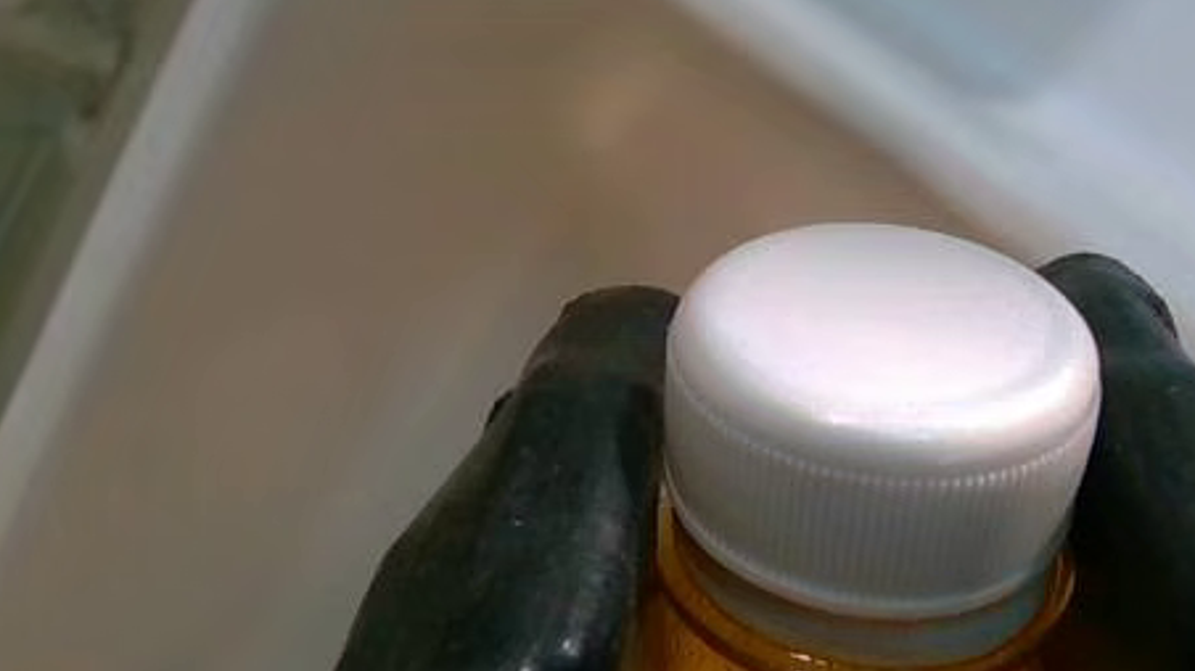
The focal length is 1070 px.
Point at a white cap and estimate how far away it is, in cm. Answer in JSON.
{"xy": [886, 387], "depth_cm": 6.4}
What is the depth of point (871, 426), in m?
0.061
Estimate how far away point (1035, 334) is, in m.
0.069
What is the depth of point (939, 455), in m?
0.060
